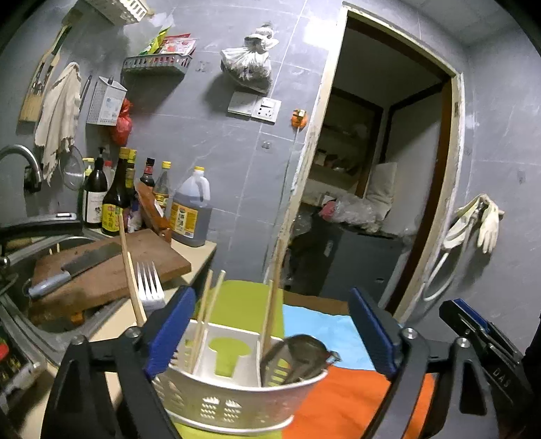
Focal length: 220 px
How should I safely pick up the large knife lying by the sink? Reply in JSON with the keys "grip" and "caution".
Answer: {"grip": "Hold it firmly by the handle", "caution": "Keep fingers away from the blade and point it away from people"}
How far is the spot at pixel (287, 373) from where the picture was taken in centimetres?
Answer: Around 19.1 centimetres
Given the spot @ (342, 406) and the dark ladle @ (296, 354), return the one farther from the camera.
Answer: The spot @ (342, 406)
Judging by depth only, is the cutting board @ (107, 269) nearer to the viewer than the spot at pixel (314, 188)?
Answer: Yes
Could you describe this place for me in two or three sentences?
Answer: This is a cluttered kitchen corner with grey tiled walls, a sink on the left and several bottles standing along the wall. Various things hang on the walls, including cloths and a pair of pale gloves, and an opening with a worn wooden frame leads to another area. In the foreground, black gripper fingers sit on either side of a white perforated basket of utensils on a brightly coloured surface.
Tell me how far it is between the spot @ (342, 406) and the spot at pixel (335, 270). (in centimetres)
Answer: Around 99.6 centimetres
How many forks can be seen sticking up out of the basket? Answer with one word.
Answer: One
